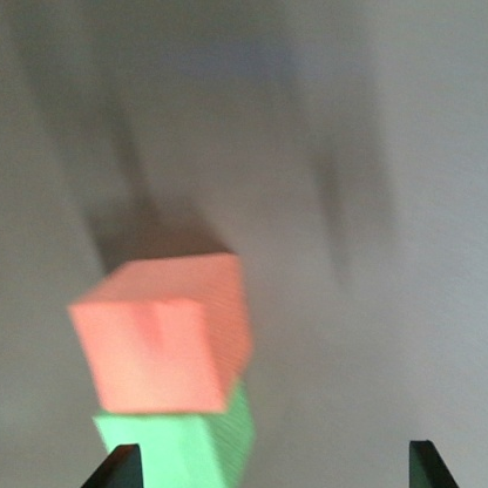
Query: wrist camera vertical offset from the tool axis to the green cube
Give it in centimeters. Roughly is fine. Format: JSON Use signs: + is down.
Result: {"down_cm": 3}
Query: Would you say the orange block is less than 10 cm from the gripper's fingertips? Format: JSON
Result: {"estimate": true}
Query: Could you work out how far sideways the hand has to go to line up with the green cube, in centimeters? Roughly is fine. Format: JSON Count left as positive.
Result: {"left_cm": 5}
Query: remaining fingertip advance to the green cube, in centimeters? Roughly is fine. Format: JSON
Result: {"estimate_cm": 6}
